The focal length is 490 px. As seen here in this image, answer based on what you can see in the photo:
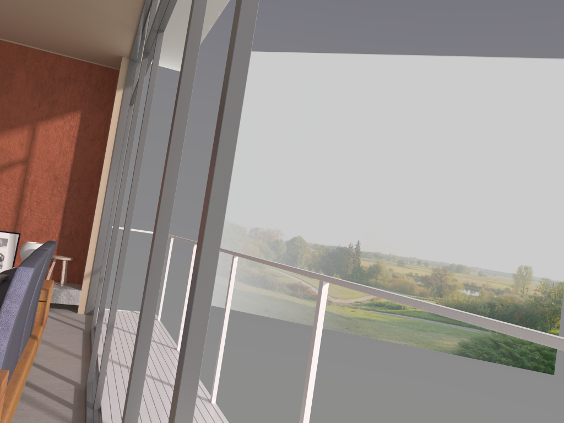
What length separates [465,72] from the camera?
21.2 meters

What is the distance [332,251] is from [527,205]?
27.2ft

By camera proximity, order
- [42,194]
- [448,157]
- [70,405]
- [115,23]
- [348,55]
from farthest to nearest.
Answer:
1. [348,55]
2. [448,157]
3. [42,194]
4. [115,23]
5. [70,405]

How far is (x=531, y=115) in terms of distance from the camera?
66.3ft

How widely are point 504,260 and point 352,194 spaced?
271 inches

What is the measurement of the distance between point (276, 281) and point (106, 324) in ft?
58.3

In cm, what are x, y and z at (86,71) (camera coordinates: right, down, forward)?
(-256, -182, 638)

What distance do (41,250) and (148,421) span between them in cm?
114

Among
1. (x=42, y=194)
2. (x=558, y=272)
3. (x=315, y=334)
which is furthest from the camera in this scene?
(x=558, y=272)

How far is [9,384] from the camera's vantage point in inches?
94.6

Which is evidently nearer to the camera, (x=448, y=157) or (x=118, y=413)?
(x=118, y=413)

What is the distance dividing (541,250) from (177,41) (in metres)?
18.7

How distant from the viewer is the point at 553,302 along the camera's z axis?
19251 millimetres

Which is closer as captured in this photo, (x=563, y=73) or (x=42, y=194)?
(x=42, y=194)

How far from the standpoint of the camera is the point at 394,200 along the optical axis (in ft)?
70.6

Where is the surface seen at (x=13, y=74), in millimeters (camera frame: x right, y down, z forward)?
(-3337, -1701, 6070)

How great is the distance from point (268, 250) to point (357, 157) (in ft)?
19.6

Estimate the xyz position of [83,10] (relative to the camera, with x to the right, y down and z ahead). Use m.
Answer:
(-1.95, -1.98, 4.81)

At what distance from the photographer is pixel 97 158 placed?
21.1 feet

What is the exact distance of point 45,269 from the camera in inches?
128

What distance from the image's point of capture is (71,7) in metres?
4.79

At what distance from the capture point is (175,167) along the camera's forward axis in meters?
1.36

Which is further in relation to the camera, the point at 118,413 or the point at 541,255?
the point at 541,255
